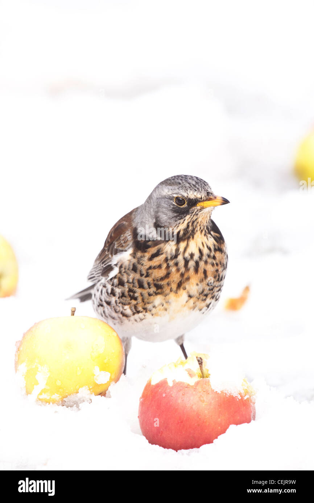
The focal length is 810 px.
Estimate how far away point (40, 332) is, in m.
0.518
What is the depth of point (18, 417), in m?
0.507
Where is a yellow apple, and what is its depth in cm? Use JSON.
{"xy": [68, 357], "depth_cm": 50.9}
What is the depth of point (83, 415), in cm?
50.6
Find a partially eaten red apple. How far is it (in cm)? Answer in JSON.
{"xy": [191, 405], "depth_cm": 47.8}
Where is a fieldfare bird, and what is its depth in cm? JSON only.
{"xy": [160, 264], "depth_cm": 56.3}
